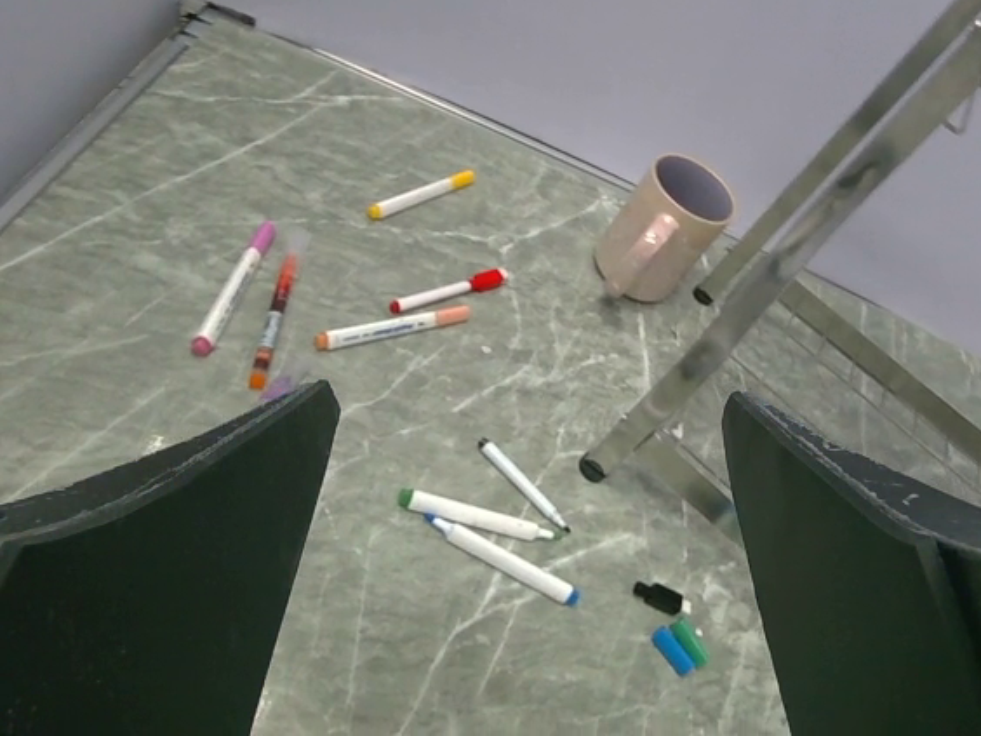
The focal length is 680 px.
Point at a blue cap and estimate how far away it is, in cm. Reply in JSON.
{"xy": [663, 639], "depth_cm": 44.6}
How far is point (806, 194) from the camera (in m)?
0.59
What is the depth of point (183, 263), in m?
0.47
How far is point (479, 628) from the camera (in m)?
0.41
